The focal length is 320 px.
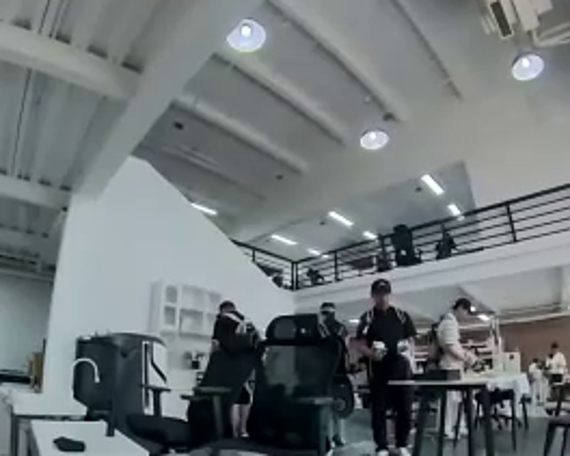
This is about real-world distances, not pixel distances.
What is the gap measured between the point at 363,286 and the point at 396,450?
4.326 metres

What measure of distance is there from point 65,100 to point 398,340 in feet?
11.251

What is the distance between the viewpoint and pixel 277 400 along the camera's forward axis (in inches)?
65.90

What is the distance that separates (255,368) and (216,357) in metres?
0.547

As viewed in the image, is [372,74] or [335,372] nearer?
[335,372]

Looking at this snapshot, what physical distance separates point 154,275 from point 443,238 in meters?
5.669

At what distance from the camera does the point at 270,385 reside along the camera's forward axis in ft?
5.714

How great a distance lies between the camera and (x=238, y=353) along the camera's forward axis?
2.197m

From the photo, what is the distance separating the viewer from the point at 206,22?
4.711ft

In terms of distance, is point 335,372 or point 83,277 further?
point 83,277

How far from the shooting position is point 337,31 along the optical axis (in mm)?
5647

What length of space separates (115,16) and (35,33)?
0.527 meters

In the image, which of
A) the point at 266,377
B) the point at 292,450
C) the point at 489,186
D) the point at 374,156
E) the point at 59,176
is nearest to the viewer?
the point at 292,450

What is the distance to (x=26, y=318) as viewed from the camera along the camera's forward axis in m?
4.255

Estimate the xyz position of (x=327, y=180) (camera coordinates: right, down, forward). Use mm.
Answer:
(1089, -1225, 8632)

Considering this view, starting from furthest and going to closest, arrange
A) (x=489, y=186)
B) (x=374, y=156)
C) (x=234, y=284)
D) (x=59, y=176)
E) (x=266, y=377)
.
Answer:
1. (x=374, y=156)
2. (x=489, y=186)
3. (x=234, y=284)
4. (x=59, y=176)
5. (x=266, y=377)

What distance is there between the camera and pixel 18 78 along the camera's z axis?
177.7 cm

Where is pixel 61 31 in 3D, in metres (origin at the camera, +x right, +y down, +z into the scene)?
(-1.254, -1.250, 1.577)

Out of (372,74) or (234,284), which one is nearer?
(234,284)

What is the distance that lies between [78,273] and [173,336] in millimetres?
1644

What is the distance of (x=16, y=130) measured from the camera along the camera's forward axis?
2.201 m

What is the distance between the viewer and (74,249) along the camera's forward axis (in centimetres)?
271.9

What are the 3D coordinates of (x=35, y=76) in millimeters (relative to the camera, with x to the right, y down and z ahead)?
(-1639, -1132, 1802)
